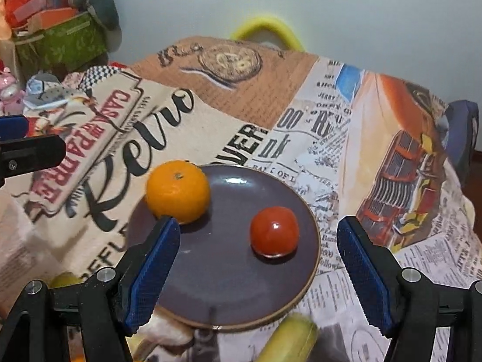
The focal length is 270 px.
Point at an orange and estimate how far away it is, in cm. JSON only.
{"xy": [178, 191], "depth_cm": 24.9}
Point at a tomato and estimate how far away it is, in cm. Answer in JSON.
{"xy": [274, 230], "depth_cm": 23.6}
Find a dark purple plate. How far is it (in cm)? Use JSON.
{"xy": [221, 293], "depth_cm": 22.3}
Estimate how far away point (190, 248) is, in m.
0.258
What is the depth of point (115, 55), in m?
1.473
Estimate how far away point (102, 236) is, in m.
0.253
